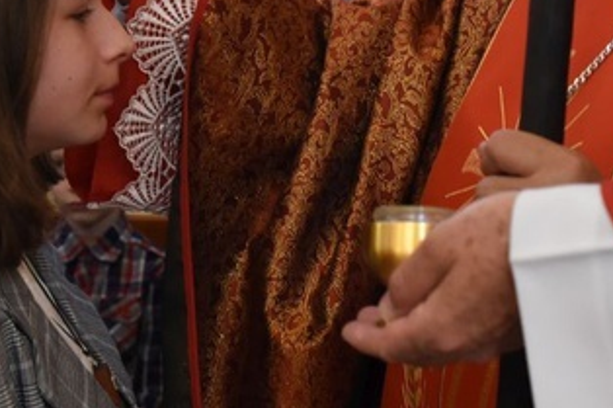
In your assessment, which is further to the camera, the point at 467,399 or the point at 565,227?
the point at 467,399

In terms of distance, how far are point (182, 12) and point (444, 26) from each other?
0.37 metres

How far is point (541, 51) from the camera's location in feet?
4.50

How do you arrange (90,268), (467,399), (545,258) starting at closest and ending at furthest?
(545,258)
(467,399)
(90,268)

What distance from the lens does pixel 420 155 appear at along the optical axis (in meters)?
2.11

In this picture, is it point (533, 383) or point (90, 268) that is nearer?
point (533, 383)

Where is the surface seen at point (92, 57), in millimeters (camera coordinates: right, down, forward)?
(-241, -165, 1782)

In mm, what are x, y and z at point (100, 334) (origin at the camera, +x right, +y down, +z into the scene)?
(-253, 160, 1957)

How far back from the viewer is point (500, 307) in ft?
4.68

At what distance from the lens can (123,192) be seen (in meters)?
2.14

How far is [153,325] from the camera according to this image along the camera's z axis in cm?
331

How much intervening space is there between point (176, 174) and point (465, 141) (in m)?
0.40

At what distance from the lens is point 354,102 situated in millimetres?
2150

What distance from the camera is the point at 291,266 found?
2.08 meters

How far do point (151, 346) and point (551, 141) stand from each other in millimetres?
1874

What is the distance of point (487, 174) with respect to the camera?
1.57 meters

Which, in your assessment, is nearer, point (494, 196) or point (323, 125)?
point (494, 196)

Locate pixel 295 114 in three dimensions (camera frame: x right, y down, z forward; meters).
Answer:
(-0.01, -0.12, 2.15)

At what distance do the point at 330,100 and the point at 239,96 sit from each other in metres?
0.12

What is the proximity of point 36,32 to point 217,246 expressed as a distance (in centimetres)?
52

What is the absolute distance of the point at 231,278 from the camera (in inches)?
83.8

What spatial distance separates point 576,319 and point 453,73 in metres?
0.80

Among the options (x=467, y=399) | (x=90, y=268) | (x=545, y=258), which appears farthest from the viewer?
(x=90, y=268)
